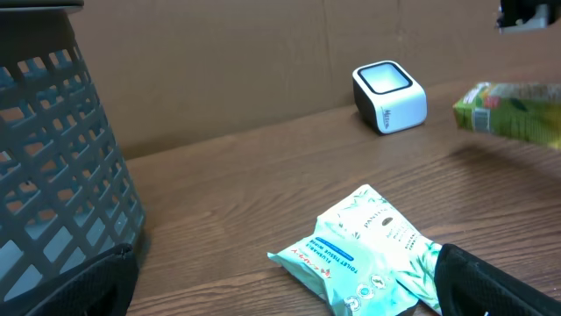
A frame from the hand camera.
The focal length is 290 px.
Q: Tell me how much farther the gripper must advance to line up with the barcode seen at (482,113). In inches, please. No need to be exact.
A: Approximately 10in
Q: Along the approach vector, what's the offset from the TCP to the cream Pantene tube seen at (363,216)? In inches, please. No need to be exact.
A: Approximately 7in
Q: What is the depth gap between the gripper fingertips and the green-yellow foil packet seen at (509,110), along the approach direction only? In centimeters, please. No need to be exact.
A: Approximately 24cm
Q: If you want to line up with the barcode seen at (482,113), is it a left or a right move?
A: Right
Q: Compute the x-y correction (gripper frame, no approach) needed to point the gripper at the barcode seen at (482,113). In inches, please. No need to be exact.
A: Right: 10in, down: 1in
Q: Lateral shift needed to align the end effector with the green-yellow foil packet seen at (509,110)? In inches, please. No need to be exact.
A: Right: 10in
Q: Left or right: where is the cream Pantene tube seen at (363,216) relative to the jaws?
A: Right
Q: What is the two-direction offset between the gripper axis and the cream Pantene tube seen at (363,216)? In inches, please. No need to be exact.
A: Right: 3in, down: 4in
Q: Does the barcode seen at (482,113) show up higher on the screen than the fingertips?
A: Yes
